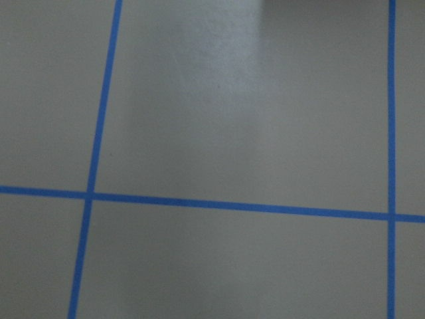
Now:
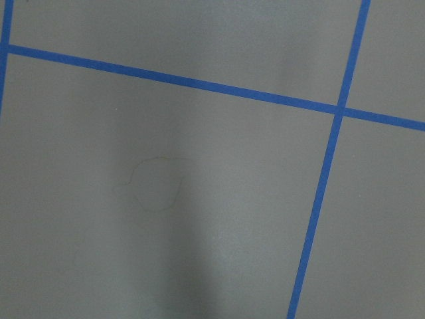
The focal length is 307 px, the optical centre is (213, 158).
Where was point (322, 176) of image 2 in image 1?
[390, 279]
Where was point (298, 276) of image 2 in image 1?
out of view
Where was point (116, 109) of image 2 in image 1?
[194, 239]
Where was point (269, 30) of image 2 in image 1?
[319, 157]
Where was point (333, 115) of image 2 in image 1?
[386, 221]
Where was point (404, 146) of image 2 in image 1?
out of view
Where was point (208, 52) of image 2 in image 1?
[271, 180]
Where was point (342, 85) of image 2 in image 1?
[389, 195]
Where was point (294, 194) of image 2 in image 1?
[368, 300]
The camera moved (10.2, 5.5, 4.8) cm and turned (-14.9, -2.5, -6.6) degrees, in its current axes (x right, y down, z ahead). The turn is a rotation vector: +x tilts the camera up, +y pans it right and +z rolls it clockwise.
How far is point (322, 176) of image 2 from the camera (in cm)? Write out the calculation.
In image 1: (390, 279)
Lens distortion: small
Without the rotation = (390, 279) rotated by (14.9, 2.5, 6.6) degrees = (385, 214)
Shift in x = 385 - 322 = 63 px
Pixels from centre = 385 - 213 = 172 px
Depth = (focal length * move right - pixels from centre * move ahead) / shift = (307 * 10.2 - 172 * 4.8) / 63 = (3131.4 - 825.6) / 63 = 2305.8 / 63 = 36.6 cm
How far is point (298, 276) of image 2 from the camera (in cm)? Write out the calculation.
In image 1: out of view, so can't triangulate
Depth ~ 38.3 cm
